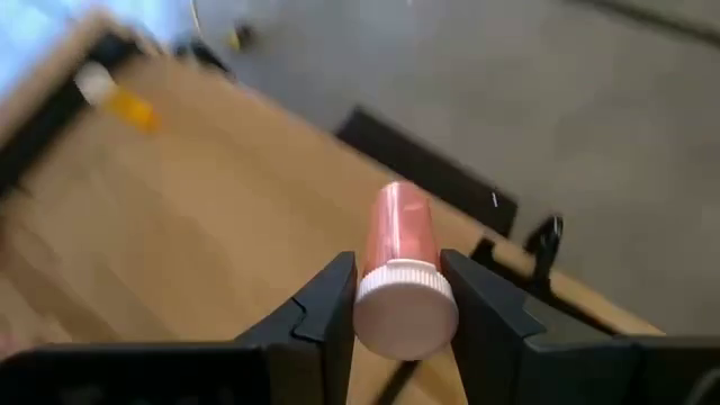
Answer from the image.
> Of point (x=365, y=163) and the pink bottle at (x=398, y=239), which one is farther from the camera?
point (x=365, y=163)
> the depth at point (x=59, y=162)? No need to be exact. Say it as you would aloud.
fifty-six centimetres
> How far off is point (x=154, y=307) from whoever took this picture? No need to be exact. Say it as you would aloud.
thirty centimetres
